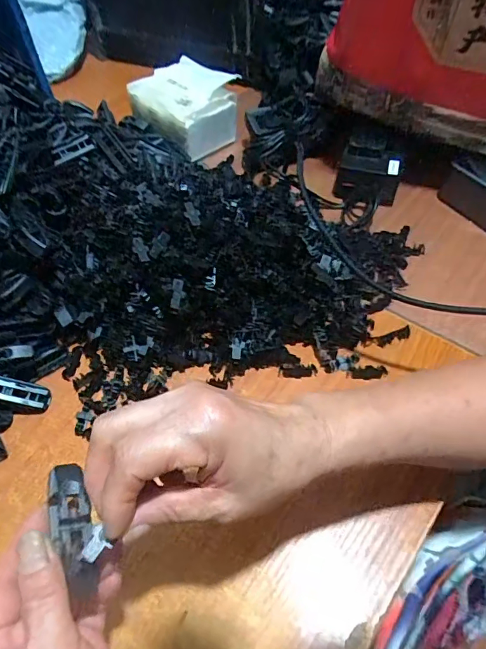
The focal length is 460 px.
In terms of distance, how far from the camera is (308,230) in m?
0.458

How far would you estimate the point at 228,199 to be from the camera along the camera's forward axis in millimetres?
442

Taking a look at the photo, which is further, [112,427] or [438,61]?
[438,61]

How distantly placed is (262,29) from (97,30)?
1.156 ft

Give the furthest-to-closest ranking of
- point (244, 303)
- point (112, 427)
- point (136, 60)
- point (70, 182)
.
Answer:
1. point (136, 60)
2. point (70, 182)
3. point (244, 303)
4. point (112, 427)

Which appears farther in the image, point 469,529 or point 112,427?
point 469,529

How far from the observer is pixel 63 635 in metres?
0.213

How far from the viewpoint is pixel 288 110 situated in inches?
22.98

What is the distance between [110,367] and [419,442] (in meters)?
0.280

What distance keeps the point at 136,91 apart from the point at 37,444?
492 mm

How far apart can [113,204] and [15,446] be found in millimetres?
239

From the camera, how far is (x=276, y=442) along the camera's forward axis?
0.788 ft

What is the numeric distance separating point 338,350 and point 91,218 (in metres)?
0.268

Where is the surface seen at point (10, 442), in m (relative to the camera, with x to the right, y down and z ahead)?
(-0.205, 0.104, 0.396)

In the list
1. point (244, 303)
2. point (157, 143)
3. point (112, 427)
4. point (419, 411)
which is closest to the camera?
point (112, 427)

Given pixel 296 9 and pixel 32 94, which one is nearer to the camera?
pixel 32 94

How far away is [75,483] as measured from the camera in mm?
259

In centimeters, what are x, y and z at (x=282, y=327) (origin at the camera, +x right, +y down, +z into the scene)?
(3.6, 0.3, 43.5)

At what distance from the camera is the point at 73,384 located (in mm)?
428

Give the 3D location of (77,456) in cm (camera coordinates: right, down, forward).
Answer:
(-14.3, 11.4, 39.0)

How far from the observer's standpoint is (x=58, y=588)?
226mm

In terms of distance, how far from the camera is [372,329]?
443mm

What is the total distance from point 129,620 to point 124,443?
0.180 meters
